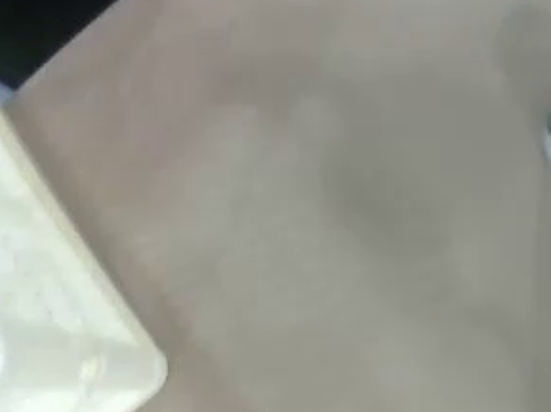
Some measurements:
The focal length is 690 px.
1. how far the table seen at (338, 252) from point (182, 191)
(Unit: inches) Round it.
4
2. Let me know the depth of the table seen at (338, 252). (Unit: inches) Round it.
15
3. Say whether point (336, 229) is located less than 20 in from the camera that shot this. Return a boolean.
true
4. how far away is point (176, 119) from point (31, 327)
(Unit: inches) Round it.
8
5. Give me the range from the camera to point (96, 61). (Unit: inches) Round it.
18
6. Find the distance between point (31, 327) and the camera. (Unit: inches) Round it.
11
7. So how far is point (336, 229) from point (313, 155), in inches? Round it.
2
